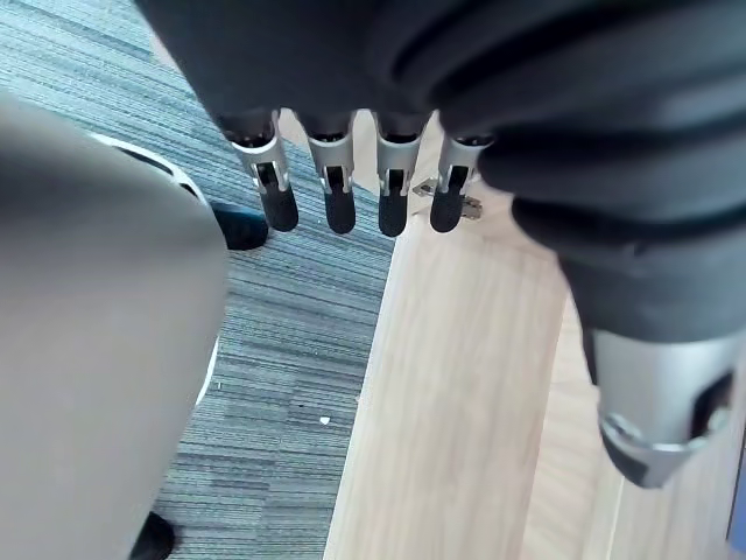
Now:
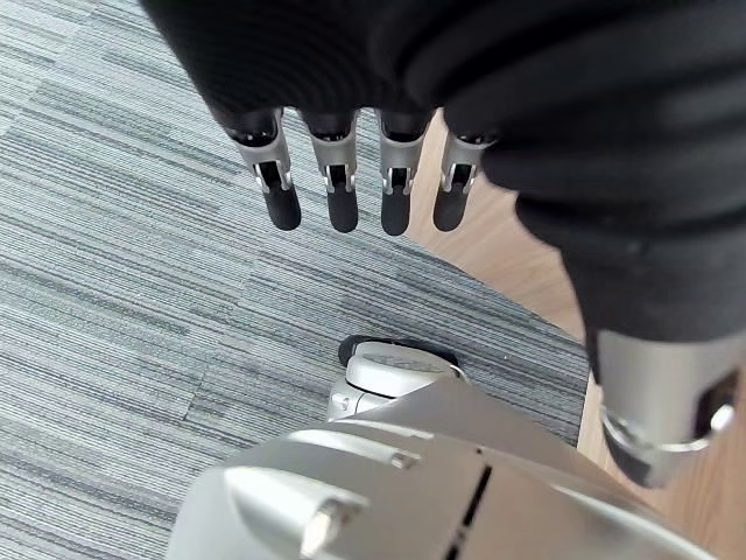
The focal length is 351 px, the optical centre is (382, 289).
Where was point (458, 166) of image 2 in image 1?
on the gripper
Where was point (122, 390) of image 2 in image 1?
out of view
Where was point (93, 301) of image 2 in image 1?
out of view
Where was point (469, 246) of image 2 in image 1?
hidden
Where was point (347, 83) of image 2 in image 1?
on the gripper
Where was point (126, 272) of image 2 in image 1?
out of view
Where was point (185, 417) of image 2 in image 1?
out of view
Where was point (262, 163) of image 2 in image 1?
on the gripper
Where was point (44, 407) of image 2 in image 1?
out of view
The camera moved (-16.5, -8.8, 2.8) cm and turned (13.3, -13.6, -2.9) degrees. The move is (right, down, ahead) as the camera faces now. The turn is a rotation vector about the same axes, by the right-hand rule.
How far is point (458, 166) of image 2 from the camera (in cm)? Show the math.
In image 1: it moves with the camera, so can't triangulate
Depth by eye ≈ 13.1 cm
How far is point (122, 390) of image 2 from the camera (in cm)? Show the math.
In image 1: out of view, so can't triangulate
Depth by eye ≈ 48.8 cm
